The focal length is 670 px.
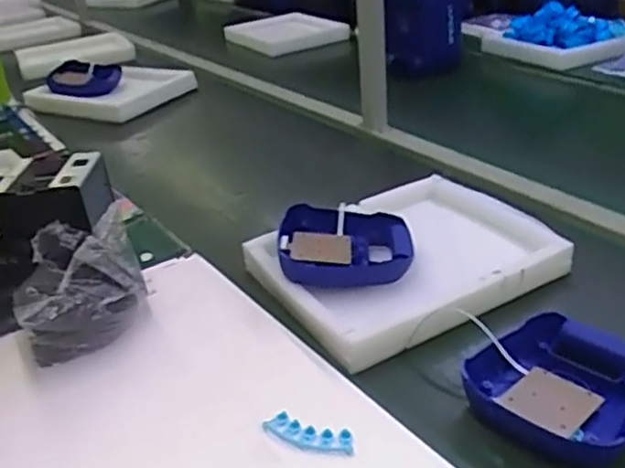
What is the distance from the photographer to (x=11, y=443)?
2.789ft

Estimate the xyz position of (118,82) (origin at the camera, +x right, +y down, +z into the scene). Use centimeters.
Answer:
(-51.5, -40.2, 177.8)

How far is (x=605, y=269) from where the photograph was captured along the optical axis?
34.52 inches

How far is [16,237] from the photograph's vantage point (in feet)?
3.10

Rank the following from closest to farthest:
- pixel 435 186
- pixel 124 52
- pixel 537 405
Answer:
pixel 537 405, pixel 435 186, pixel 124 52

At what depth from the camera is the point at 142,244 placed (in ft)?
3.33

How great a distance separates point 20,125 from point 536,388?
126.8 centimetres

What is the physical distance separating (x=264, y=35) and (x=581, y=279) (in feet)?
6.31

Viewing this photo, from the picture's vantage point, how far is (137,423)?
34.69 inches

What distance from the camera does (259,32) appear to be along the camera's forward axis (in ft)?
8.07

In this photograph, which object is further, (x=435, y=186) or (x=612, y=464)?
(x=435, y=186)

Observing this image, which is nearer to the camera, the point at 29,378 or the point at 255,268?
the point at 29,378

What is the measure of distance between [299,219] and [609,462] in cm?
49.5

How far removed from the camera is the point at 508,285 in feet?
2.73

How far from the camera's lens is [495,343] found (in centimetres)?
74.4

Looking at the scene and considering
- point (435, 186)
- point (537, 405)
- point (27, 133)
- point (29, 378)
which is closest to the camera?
point (537, 405)

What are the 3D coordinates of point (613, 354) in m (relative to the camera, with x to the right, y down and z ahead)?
(0.317, 0.127, 0.705)

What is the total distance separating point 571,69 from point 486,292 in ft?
3.50

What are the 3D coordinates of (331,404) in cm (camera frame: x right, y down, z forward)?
(2.4, 21.2, 83.3)

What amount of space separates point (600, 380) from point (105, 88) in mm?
1479

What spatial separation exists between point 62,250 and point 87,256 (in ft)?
0.25

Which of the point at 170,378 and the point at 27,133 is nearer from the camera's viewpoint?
the point at 170,378

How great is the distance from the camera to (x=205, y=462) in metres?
0.92
